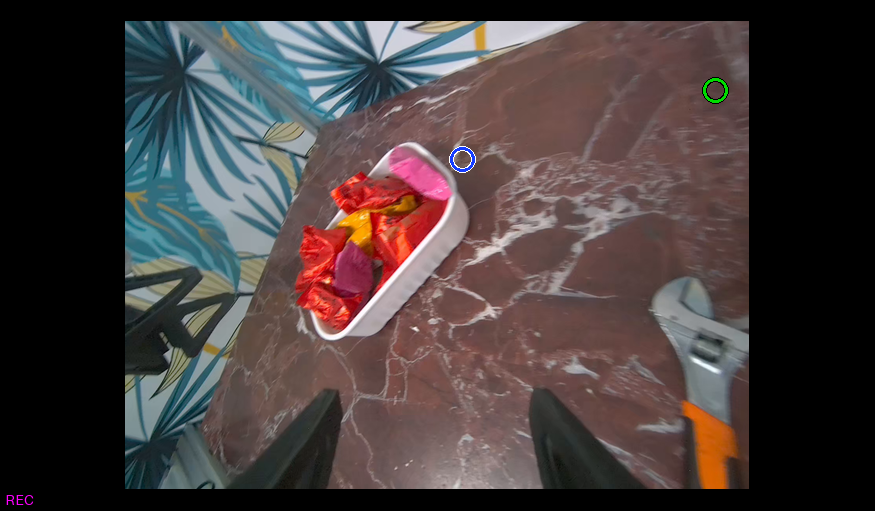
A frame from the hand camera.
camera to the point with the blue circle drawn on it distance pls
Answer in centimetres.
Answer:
Around 38.4 cm.
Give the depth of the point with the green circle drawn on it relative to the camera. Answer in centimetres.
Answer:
That's 24.3 cm.
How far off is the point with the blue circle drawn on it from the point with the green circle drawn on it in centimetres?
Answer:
I get 25.9 cm.
